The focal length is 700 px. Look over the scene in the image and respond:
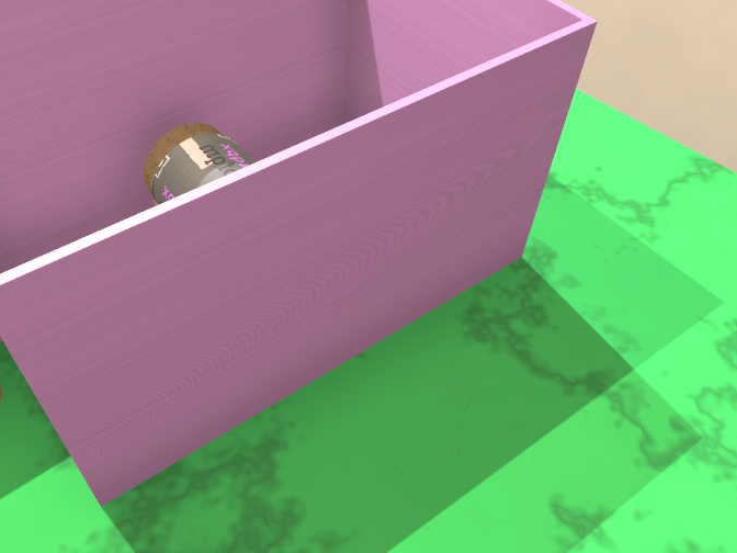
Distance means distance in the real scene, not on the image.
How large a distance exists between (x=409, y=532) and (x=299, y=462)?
67 millimetres

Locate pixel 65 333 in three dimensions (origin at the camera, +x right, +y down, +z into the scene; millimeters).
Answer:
(-113, 21, 256)

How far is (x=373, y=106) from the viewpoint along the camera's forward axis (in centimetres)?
53.2

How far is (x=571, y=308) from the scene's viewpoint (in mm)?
450

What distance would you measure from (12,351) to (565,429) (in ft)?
0.934

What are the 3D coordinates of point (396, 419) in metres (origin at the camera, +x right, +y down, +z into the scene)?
(0.015, 0.079, 0.392)

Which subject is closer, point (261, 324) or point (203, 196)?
point (203, 196)

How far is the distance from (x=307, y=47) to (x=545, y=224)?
210mm

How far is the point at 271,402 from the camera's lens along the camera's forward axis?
390 mm

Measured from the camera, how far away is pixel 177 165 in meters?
0.424

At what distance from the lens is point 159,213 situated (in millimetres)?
249

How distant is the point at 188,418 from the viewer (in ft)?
1.139

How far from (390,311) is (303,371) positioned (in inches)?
2.45

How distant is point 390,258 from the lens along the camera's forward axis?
0.371 metres

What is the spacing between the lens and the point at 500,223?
425mm

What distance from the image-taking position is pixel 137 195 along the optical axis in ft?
1.607

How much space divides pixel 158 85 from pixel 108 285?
230mm

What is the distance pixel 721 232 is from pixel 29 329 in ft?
1.473

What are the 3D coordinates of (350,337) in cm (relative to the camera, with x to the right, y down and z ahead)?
(-1.0, 3.5, 39.9)
